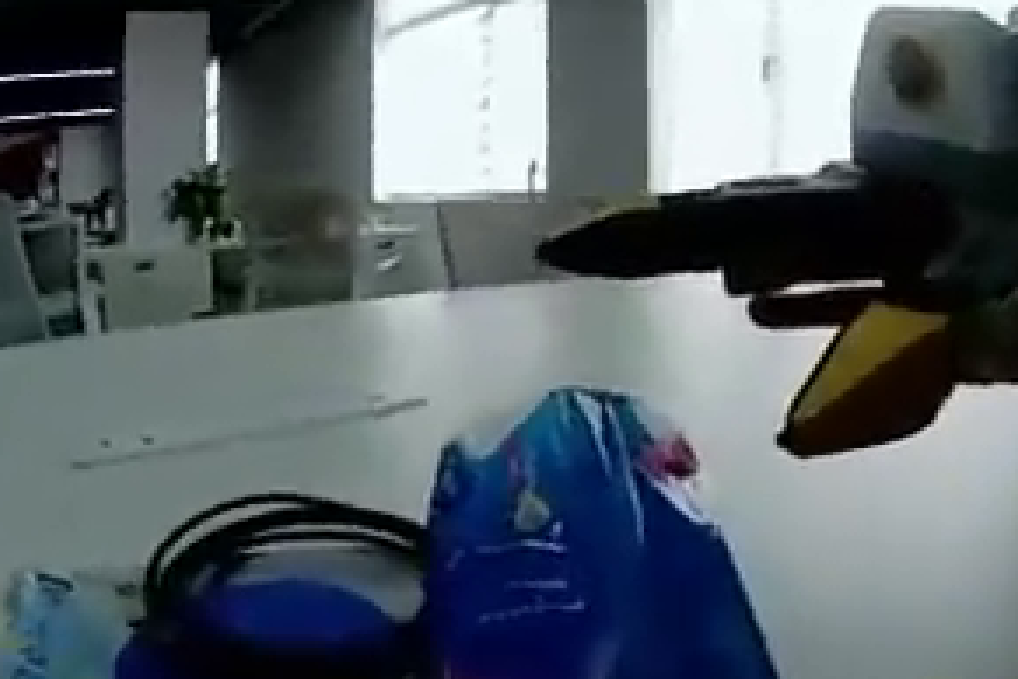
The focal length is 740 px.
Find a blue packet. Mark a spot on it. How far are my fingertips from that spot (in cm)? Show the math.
Where the fingertips would meet: at (523, 644), depth ≈ 12.4 cm
Blue packet: at (599, 642), depth ≈ 19.4 cm
Ahead = object depth - fingertip depth = 19.4 - 12.4 = 7.0 cm
Right of the fingertips ≈ 2.0 cm
Down from the fingertips ≈ 2.8 cm
Total distance = sqrt(ahead^2 + right^2 + down^2) = sqrt(7.0^2 + 2.0^2 + 2.8^2) = 7.8 cm
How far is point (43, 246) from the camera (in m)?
2.152
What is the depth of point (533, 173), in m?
3.659
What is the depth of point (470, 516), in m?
0.250
